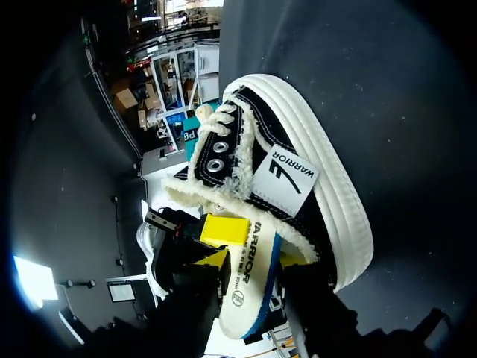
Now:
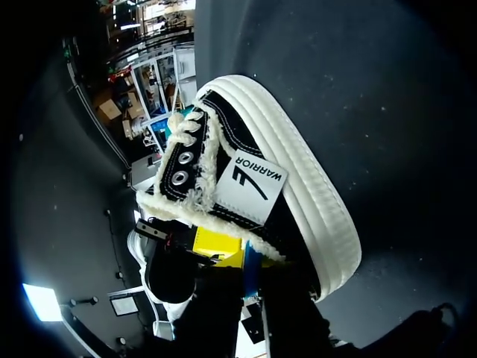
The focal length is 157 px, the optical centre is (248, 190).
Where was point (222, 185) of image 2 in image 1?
[259, 176]
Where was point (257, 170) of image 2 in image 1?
[292, 165]
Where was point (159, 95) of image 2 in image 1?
[176, 89]
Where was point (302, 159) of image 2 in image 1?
[330, 161]
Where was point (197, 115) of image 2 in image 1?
[229, 108]
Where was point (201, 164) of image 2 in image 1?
[237, 155]
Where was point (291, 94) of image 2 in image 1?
[323, 100]
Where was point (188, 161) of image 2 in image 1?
[223, 150]
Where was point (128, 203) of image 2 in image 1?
[136, 192]
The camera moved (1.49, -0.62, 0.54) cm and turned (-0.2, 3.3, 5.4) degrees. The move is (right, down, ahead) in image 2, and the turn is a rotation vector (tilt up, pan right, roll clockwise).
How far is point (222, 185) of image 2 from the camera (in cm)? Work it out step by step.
Match in image 1: (259, 176)
Lens distortion: small
Corrected for the turn = (259, 176) rotated by (0.2, -3.3, -5.4) degrees = (249, 175)
Shift in x = 249 − 222 = 27 px
Pixels from centre = 249 − 248 = 1 px
Depth = (focal length × move right − pixels from centre × move ahead) ÷ shift = (157 × 1.49 − 1 × 0.54) ÷ 27 = (233.93 − 0.54) ÷ 27 = 233.39 ÷ 27 = 8.6 cm
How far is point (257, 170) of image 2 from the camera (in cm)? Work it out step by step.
Match in image 1: (292, 165)
Lens distortion: small
Corrected for the turn = (292, 165) rotated by (0.2, -3.3, -5.4) degrees = (280, 161)
Shift in x = 280 − 257 = 23 px
Pixels from centre = 280 − 248 = 32 px
Depth = (focal length × move right − pixels from centre × move ahead) ÷ shift = (157 × 1.49 − 32 × 0.54) ÷ 23 = (233.93 − 17.28) ÷ 23 = 216.65 ÷ 23 = 9.4 cm
